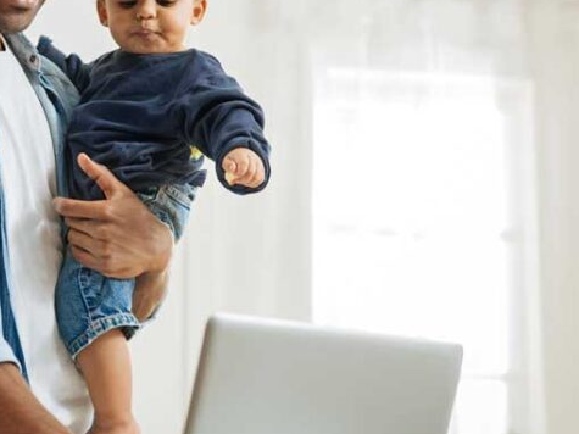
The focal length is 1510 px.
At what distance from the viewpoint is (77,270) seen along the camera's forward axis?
163 cm

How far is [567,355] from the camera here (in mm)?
4736

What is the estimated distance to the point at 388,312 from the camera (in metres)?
4.60

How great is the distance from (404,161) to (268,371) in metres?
3.65

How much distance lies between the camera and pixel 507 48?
16.1ft

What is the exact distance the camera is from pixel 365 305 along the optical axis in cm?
459

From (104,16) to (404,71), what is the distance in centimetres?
270

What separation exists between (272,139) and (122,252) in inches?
119

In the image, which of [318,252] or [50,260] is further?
[318,252]

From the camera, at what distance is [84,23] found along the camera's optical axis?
450cm

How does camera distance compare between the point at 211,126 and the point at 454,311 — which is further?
the point at 454,311

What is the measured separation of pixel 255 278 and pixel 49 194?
286 centimetres

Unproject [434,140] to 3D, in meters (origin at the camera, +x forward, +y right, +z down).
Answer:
(4.71, 0.45, -0.24)

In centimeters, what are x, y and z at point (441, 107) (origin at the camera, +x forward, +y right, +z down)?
(475, 47, -34)

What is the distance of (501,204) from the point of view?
480 cm

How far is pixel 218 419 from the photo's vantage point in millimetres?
1054

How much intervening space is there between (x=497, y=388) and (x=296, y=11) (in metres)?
1.31

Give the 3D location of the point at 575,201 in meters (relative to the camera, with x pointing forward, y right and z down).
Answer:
(4.84, 0.90, -0.05)

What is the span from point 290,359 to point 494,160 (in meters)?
3.80

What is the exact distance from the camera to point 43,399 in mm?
1560
